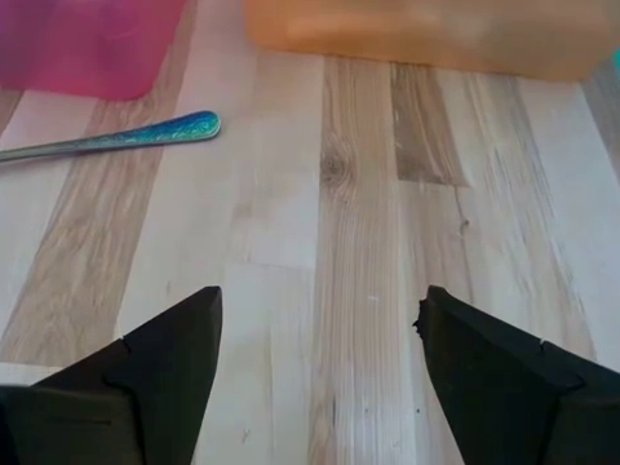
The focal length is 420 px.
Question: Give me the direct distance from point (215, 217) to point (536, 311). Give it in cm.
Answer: The distance is about 16.3 centimeters.

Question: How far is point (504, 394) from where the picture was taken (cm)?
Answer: Roughly 7.3 centimeters.

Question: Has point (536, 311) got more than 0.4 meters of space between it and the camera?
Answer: no

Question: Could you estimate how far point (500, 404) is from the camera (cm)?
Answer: Roughly 7.4 centimeters from the viewpoint.

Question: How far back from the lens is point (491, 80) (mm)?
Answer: About 287 millimeters from the camera.

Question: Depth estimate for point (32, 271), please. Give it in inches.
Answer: Around 7.3 inches.

